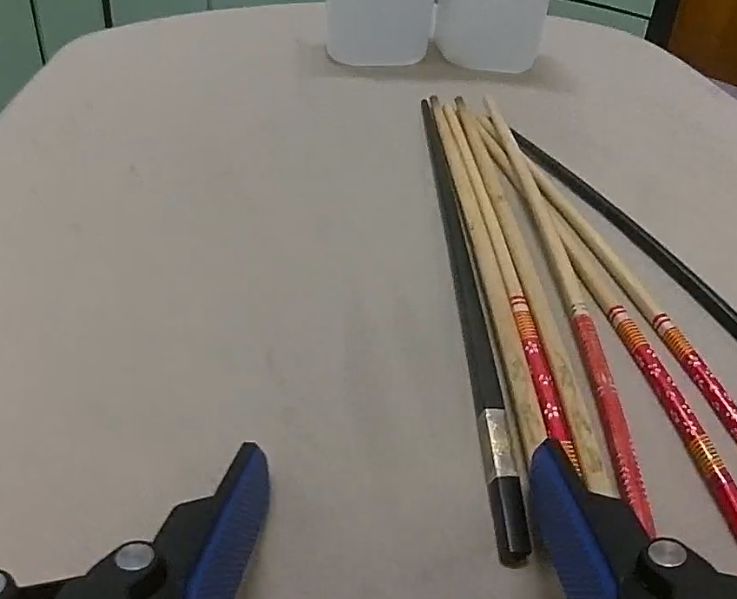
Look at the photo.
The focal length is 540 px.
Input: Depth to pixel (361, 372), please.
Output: 15.2 cm
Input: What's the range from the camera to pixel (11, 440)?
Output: 12.8 cm
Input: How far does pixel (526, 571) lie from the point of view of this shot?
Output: 11.1 cm
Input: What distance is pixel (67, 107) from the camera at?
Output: 28.0 cm
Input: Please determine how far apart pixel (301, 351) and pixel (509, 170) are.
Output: 13.1 cm
